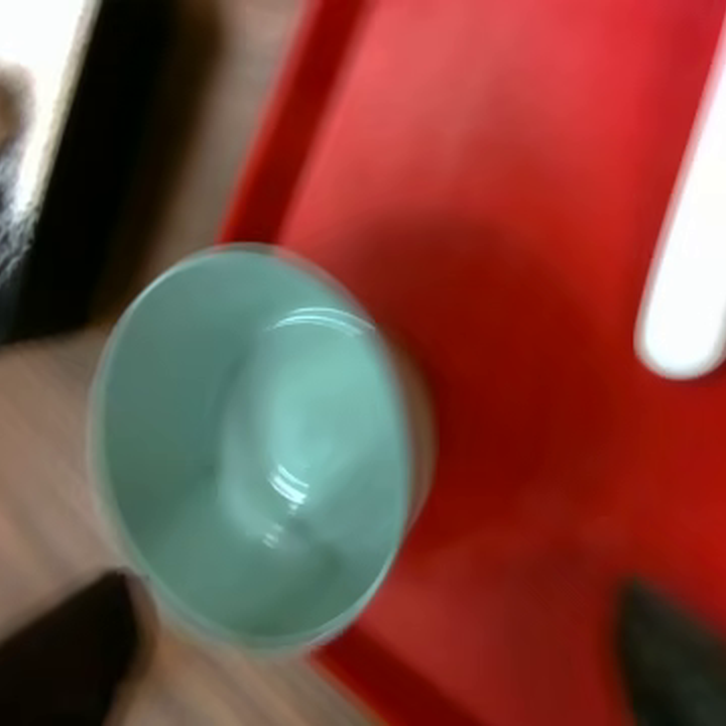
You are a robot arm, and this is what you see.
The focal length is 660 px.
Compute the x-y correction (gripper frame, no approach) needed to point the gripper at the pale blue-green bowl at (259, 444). Move the gripper 39 mm left and 50 mm down.
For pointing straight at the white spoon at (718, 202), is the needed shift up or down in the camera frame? Move up in the image.
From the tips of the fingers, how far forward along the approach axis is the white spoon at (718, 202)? Around 86 mm to go.
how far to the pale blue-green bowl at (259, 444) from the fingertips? It's 139 mm.
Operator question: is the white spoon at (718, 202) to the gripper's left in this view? No
